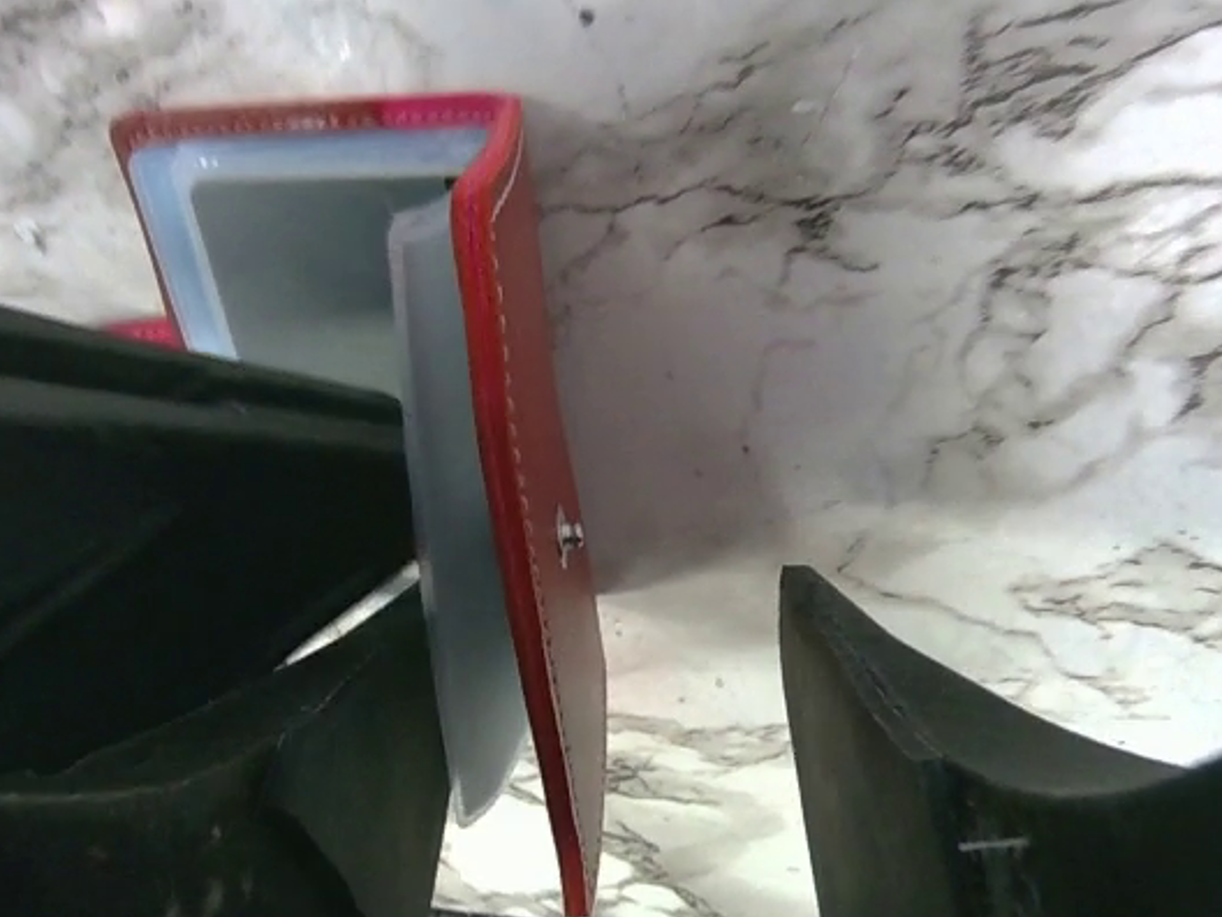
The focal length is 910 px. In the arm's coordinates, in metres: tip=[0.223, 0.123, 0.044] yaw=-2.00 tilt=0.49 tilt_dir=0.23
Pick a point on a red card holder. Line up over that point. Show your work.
Red card holder: at (496, 218)
Where the gripper would land: (624, 588)
Gap right in the picture ≈ -0.009 m
Gap up in the picture ≈ 0.063 m
Picture right, in the arm's axes = (cos(yaw), sin(yaw)) = (cos(-2.00), sin(-2.00)) = (-0.416, -0.909)
Picture up, in the arm's axes = (-sin(yaw), cos(yaw)) = (0.909, -0.416)
Move = gap right × picture right + gap up × picture up = -0.009 × (-0.416, -0.909) + 0.063 × (0.909, -0.416) = (0.061, -0.018) m
New position = tip + move = (0.223, 0.123) + (0.061, -0.018) = (0.284, 0.105) m
Length of the move = √(0.061² + (-0.018)²) = 0.064 m
Lined up to begin with (within 0.02 m)? 0.064 ≥ 0.02, so no
